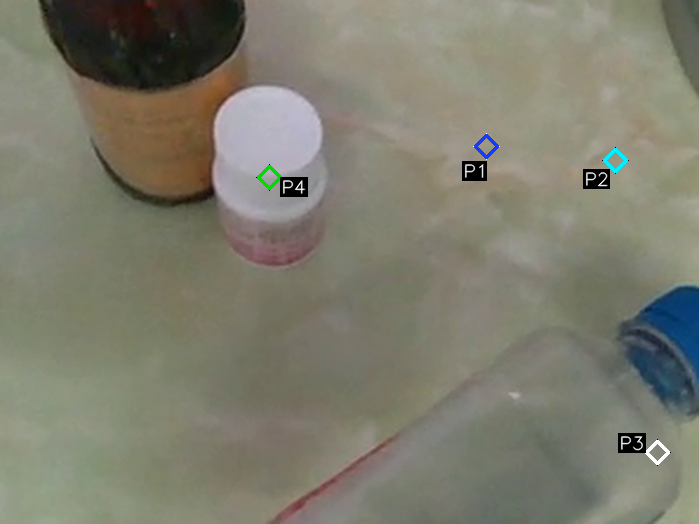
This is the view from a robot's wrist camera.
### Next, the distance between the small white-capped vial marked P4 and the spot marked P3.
approximately 11.3 centimeters

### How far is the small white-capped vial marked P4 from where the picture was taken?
approximately 23.0 centimeters

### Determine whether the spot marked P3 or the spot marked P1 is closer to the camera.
the spot marked P3

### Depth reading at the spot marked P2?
approximately 29.3 centimeters

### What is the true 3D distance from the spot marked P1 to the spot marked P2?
approximately 4.3 centimeters

